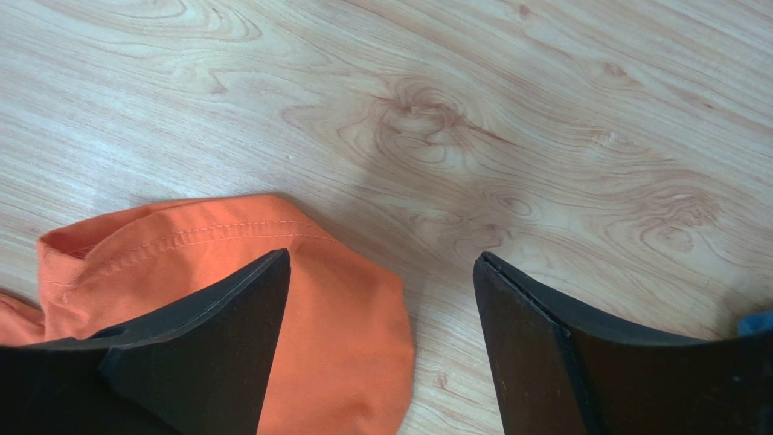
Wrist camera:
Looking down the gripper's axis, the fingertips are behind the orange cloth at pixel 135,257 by 13 millimetres.
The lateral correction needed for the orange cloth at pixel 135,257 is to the left.
